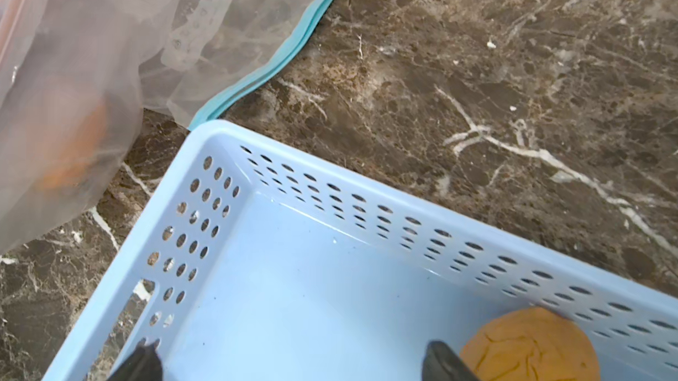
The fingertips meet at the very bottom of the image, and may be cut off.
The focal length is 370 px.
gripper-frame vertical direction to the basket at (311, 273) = down
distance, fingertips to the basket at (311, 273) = 16.0 cm
